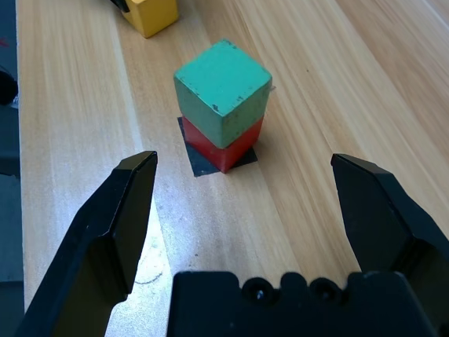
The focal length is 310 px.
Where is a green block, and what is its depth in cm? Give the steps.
Pixel: (223, 78)
Opposite edges: (191, 121), (253, 59)
Apparent size = √((253 − 191)² + (121 − 59)²) = 88 px
True size ≈ 5.4 cm
Depth = focal length × true size / apparent size = 310 × 5.4 / 88 = 19.0 cm
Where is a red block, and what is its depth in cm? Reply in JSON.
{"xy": [207, 144], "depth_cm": 21.0}
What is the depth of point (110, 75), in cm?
26.9
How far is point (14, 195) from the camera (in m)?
1.01
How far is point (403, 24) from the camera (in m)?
0.29
